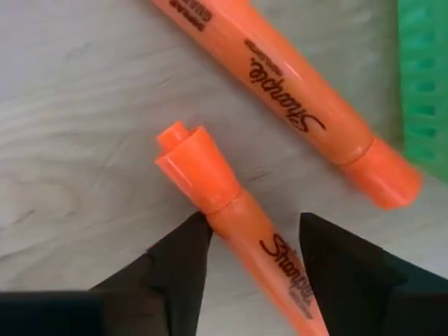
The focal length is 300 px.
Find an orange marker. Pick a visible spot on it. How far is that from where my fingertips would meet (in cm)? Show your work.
Where the fingertips would meet: pixel (249, 224), depth ≈ 11.0 cm
Orange marker: pixel (224, 23), depth ≈ 8.4 cm
Ahead = object depth - fingertip depth = 8.4 - 11.0 = -2.6 cm
Right of the fingertips ≈ -0.9 cm
Down from the fingertips ≈ -6.0 cm
Straight-line distance = √(ahead² + right² + down²) = √((-2.6)² + (-0.9)² + (-6.0)²) = 6.6 cm
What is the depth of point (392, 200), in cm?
10.2
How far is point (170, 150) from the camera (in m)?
0.090
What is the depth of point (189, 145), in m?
0.089
